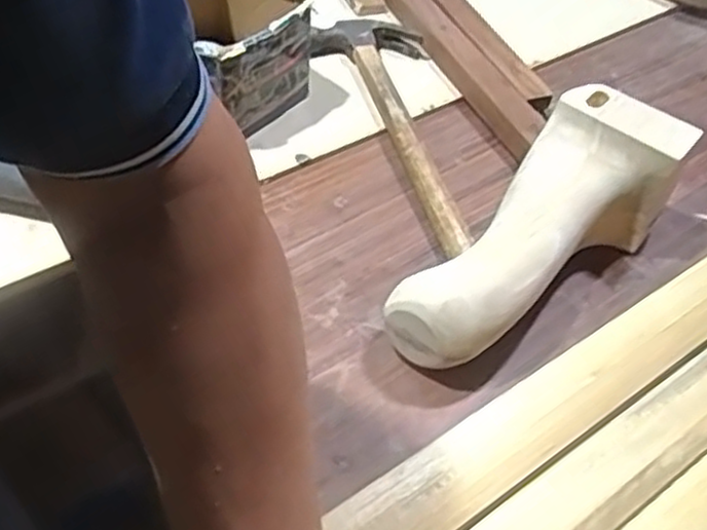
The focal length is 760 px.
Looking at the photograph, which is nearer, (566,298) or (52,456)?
(566,298)

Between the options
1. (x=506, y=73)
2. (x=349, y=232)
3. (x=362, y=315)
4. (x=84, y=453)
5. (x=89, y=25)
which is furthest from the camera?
(x=84, y=453)

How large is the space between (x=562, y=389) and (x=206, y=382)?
302 mm

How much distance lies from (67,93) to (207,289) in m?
0.093

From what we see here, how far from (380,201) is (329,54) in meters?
0.242

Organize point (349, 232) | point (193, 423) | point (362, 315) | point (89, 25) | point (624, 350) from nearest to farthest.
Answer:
point (89, 25), point (193, 423), point (624, 350), point (362, 315), point (349, 232)

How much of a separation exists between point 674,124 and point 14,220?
0.562 meters

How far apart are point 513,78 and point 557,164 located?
20.6 cm

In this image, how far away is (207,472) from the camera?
328mm

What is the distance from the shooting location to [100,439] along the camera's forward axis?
1170 millimetres

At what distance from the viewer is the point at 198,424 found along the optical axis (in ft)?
1.064

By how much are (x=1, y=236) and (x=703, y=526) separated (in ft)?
1.908

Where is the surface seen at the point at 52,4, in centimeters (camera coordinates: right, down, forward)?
(-9.5, -8.2, 24.0)

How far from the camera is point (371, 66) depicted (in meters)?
0.806

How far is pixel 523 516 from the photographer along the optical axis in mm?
472

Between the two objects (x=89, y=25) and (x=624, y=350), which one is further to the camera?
(x=624, y=350)

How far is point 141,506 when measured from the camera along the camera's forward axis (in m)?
1.144

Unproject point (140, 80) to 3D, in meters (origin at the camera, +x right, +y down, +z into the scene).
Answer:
(-0.075, -0.065, 0.268)

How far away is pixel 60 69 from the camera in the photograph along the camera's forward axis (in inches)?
9.74

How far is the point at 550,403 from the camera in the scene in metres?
0.531

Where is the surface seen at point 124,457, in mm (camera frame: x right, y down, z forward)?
(-347, 293, 1164)

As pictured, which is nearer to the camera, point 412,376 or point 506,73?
point 412,376

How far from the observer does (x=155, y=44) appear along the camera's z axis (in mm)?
268
